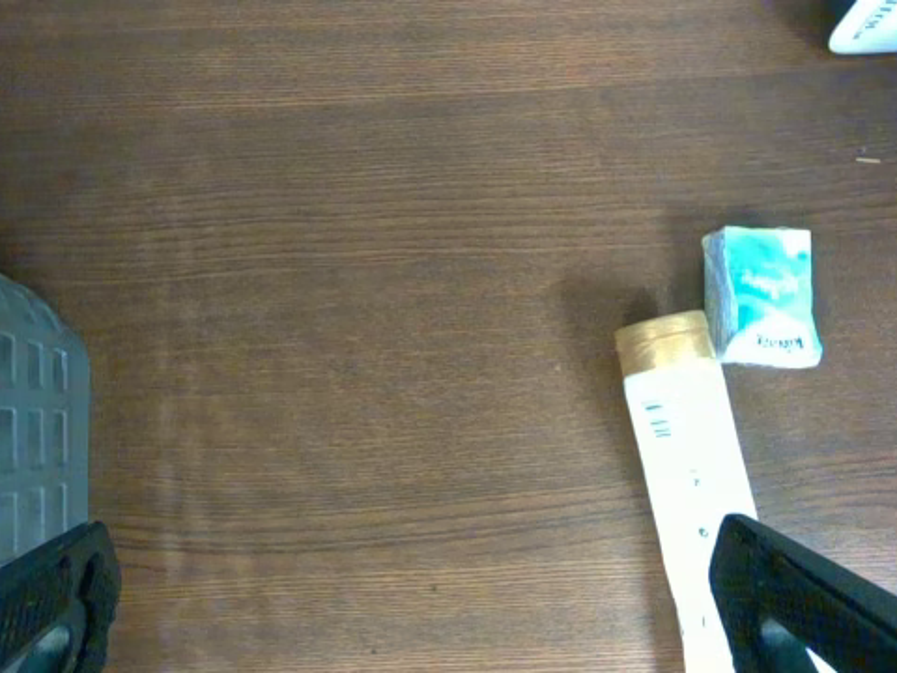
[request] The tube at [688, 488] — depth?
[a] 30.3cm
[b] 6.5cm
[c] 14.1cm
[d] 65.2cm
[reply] [a] 30.3cm
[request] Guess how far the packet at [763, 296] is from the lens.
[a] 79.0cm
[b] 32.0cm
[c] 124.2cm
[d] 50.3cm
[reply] [b] 32.0cm
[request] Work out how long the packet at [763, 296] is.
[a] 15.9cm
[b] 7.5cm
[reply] [b] 7.5cm
